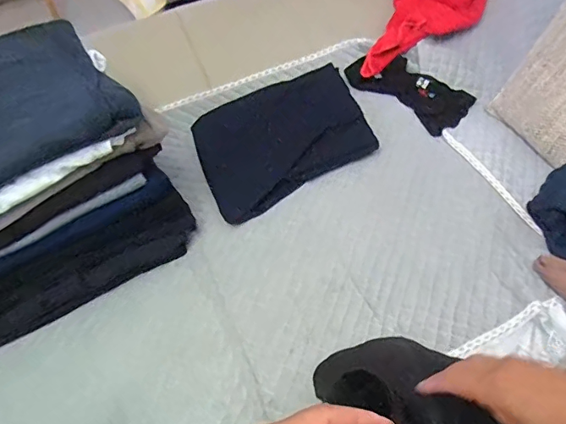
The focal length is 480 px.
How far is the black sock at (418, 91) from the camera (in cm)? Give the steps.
Edge pixels: (356, 60), (459, 123)
Physical size ≈ 28.4 cm
Size in pixels = sqrt((459 - 356)^2 + (123 - 60)^2) = 121 px
Distance from the camera = focal length * physical size / size in pixels = 480 * 28.4 / 121 = 112.7 cm
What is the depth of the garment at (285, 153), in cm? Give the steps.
Edge pixels: (207, 181), (355, 99)
Physical size ≈ 36.1 cm
Size in pixels = sqrt((355 - 207)^2 + (181 - 99)^2) = 169 px
Distance from the camera = focal length * physical size / size in pixels = 480 * 36.1 / 169 = 102.5 cm
